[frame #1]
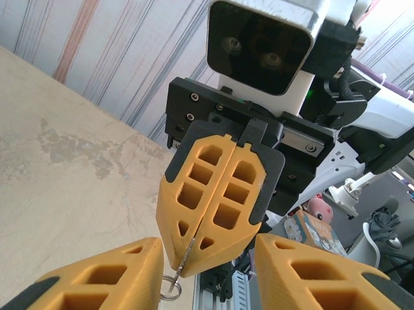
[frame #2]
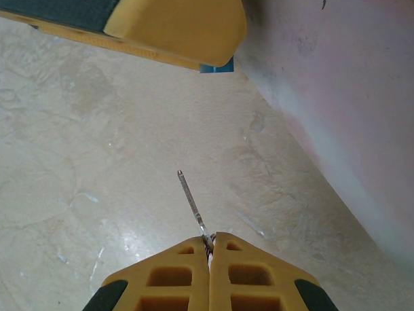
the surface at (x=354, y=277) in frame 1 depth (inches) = 2.4
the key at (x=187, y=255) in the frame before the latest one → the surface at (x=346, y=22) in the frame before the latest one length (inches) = 4.3
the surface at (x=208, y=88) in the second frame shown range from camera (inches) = 7.6
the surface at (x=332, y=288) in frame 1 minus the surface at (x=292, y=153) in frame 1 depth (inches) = -3.9
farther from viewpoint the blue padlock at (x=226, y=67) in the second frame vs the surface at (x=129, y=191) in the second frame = surface at (x=129, y=191) in the second frame
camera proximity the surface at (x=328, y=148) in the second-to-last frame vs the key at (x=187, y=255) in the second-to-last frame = key at (x=187, y=255) in the second-to-last frame
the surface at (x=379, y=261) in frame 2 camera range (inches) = 5.3
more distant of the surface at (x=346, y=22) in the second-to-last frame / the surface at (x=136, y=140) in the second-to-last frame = surface at (x=136, y=140) in the second-to-last frame
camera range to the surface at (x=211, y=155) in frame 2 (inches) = 7.0
